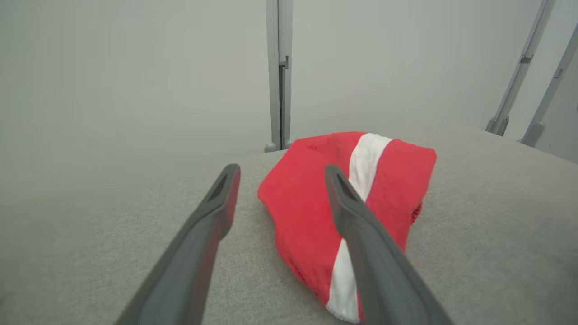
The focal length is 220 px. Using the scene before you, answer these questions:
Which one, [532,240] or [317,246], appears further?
[532,240]

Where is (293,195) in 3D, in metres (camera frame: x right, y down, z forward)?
(0.004, 0.038, 0.225)

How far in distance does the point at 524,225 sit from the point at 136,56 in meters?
0.736

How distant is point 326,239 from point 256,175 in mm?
182

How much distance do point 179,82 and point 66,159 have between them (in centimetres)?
34.9

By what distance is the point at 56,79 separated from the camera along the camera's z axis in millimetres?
454

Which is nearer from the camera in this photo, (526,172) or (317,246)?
(317,246)

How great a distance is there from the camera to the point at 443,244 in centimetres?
22.3

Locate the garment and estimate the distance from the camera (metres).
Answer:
(307, 212), 0.205 metres

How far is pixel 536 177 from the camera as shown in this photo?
333 mm

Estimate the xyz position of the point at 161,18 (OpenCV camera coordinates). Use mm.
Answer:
(-281, -307, 470)

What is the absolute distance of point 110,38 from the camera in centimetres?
45.6

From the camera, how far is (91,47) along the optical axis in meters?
0.451

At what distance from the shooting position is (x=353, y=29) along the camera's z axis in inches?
24.36

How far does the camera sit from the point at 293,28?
22.41 inches

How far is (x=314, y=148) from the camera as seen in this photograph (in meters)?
0.291

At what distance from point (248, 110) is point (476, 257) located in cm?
57.1

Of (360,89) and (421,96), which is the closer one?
(360,89)
